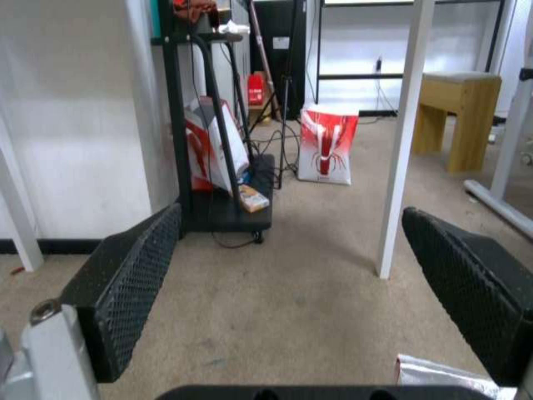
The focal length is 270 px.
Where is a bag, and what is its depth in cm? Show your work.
Position in the image: (328, 129)
Endpoints: (301, 141), (350, 147)
Apparent size = sqrt((350 - 301)^2 + (147 - 141)^2) = 49 px
True size: about 25.9 cm
Depth = focal length * true size / apparent size = 270 * 25.9 / 49 = 142.7 cm
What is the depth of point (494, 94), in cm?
152.6
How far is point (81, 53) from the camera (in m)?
0.800
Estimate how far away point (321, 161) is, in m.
1.454
